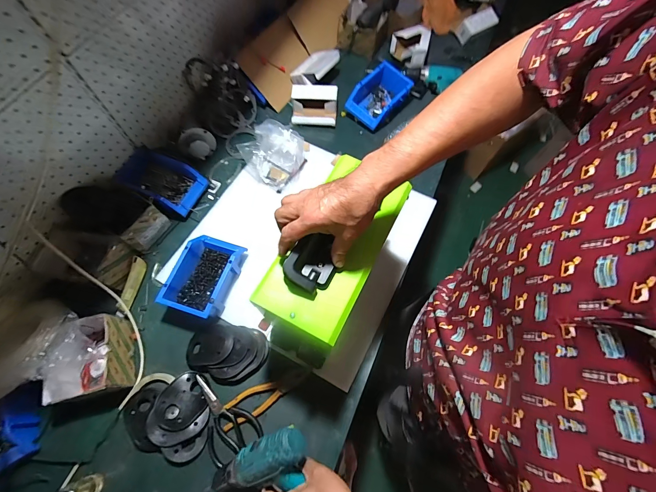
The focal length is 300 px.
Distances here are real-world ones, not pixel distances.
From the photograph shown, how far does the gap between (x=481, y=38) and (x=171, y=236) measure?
1250mm

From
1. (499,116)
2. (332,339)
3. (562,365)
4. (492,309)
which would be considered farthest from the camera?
(332,339)

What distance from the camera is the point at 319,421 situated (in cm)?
61.7

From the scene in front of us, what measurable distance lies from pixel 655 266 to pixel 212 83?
1.00m

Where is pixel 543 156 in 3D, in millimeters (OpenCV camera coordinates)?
(1205, -500, 1700)

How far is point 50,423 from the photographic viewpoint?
592 mm

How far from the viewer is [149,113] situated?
0.77 meters

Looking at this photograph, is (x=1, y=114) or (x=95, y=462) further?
(x=95, y=462)

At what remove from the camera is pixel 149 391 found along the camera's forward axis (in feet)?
2.01

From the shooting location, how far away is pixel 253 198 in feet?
2.69

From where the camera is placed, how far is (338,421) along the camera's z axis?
619 mm

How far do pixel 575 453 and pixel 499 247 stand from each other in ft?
0.57

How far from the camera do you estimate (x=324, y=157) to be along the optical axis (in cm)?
86.2

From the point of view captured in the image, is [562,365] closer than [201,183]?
Yes

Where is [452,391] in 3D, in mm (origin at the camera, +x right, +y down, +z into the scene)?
(126, 147, 307)

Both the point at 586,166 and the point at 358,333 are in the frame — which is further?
the point at 358,333

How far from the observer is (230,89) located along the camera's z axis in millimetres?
876

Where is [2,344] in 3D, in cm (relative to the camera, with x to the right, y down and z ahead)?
(-56.3, 17.0, 52.7)

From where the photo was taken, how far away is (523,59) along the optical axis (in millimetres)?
307

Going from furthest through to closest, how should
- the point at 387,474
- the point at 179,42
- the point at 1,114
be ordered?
the point at 387,474
the point at 179,42
the point at 1,114

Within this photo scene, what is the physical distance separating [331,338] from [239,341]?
1.007ft

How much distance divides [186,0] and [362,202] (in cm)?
74.4

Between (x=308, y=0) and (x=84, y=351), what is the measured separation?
1.28 meters
